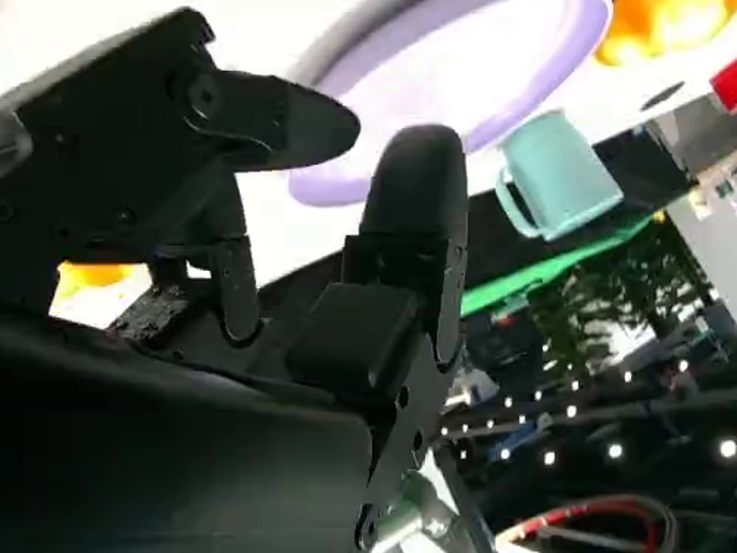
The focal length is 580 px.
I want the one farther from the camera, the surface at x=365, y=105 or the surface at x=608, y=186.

the surface at x=608, y=186

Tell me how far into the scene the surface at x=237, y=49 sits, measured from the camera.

21.5 cm

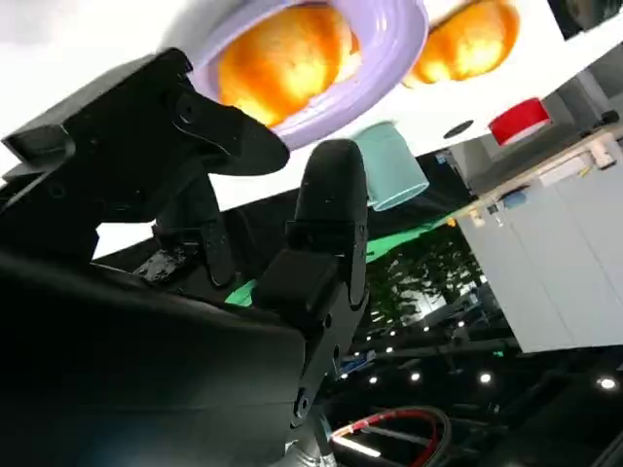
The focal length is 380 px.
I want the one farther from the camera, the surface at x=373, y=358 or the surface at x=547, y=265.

the surface at x=373, y=358

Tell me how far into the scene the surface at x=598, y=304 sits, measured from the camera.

210.1 cm

